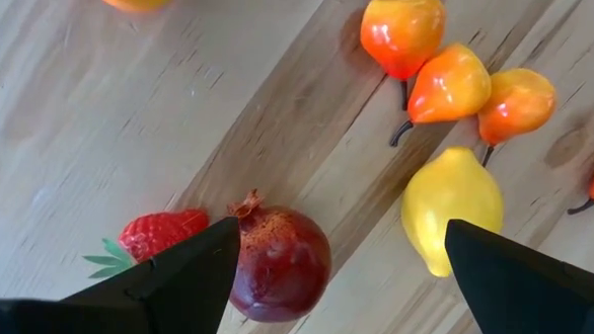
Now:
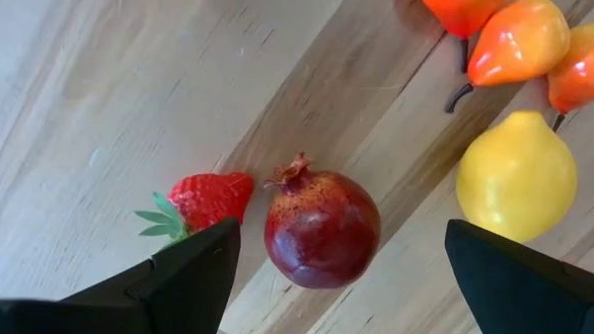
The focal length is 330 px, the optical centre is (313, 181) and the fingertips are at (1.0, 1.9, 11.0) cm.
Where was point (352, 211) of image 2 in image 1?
[302, 248]
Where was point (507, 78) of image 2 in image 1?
[441, 117]
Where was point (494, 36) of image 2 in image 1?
[428, 82]
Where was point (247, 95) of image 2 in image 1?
[200, 133]
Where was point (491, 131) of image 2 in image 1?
[430, 164]
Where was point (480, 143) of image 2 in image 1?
[421, 175]
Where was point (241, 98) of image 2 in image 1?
[194, 136]
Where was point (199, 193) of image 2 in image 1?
[151, 235]
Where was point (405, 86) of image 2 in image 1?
[353, 122]
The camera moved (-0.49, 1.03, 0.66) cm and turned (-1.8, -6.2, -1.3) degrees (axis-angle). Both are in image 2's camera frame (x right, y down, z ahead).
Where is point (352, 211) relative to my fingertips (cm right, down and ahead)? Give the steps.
In image 1: (302, 248)
Lens distortion: small
With the camera's turn undone = (302, 248) rotated by (1.8, 6.2, 1.3) degrees = (336, 238)
Parallax in y = 238 - 211 = 27 px
Pixels from centre = 238 - 181 = 57 px
Depth = (focal length × move down - pixels from centre × move ahead) / parallax = (330 × 1.03 - 57 × 0.66) / 27 = (339.9 - 37.62) / 27 = 302.28 / 27 = 11.2 cm
Right of the camera = (x - centre x) × depth / focal length = (352 - 313) × 11.2 / 330 = 1.3 cm
Down from the camera = (y - centre y) × depth / focal length = (211 - 181) × 11.2 / 330 = 1.0 cm
From the fingertips = (right, down, depth) - fingertips = (1.3, 1.0, 11.2) - (1.0, 1.9, 11.0) = (0.3, -0.9, 0.2) cm
Between the fingers? maybe
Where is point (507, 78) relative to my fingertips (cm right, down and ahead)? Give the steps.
In image 1: (441, 117)
Lens distortion: small
With the camera's turn undone = (441, 117) rotated by (1.8, 6.2, 1.3) degrees = (487, 106)
Parallax in y = 106 - 78 = 28 px
Pixels from centre = 106 - 181 = -75 px
Depth = (focal length × move down - pixels from centre × move ahead) / parallax = (330 × 1.03 - (-75) × 0.66) / 28 = (339.9 - (-49.5)) / 28 = 389.4 / 28 = 13.9 cm
Right of the camera = (x - centre x) × depth / focal length = (507 - 313) × 13.9 / 330 = 8.2 cm
Down from the camera = (y - centre y) × depth / focal length = (78 - 181) × 13.9 / 330 = -4.3 cm
From the fingertips = (right, down, depth) - fingertips = (8.2, -4.3, 13.9) - (1.0, 1.9, 11.0) = (7.2, -6.2, 2.9) cm
Between the fingers? no
